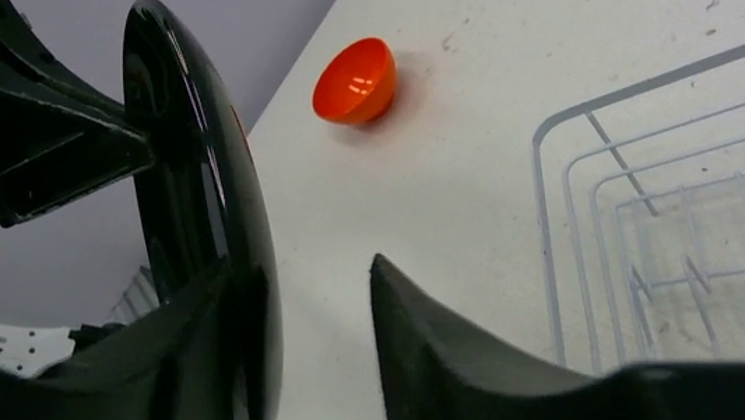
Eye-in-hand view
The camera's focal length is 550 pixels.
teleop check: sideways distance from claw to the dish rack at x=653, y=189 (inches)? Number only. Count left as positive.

-9.6

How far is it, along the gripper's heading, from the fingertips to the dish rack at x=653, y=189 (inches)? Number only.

6.3

